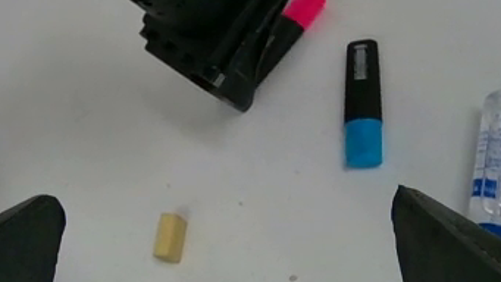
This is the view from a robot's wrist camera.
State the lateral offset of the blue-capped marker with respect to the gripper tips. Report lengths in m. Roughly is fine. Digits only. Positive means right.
0.09
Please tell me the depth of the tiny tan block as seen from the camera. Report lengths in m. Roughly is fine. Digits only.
0.42
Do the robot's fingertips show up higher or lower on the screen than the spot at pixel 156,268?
Higher
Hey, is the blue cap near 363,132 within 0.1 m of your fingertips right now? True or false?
False
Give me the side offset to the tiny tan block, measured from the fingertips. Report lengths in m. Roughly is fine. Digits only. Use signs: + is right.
-0.05
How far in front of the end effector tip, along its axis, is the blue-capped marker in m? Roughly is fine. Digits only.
0.23
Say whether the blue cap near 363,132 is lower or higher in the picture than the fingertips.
Higher
